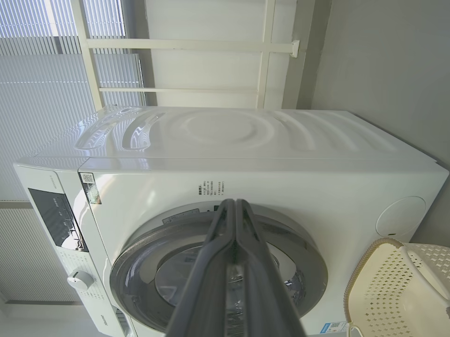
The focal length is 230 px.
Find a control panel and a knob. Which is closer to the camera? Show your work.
Control panel: pixel (52, 215), depth ≈ 42.4 cm
Knob: pixel (79, 280), depth ≈ 50.0 cm
Depths: 42.4 < 50.0
Closer to the camera: control panel
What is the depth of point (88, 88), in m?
1.065
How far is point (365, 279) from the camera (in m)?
0.506
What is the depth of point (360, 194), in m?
0.412
